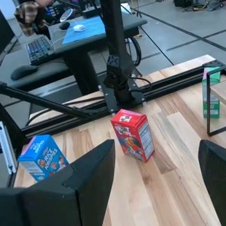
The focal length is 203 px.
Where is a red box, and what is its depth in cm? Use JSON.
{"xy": [132, 134], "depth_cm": 45.6}
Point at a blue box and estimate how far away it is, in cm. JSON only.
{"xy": [41, 157], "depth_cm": 43.7}
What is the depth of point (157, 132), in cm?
58.0
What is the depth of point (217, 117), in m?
0.567
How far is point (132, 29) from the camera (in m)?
1.023
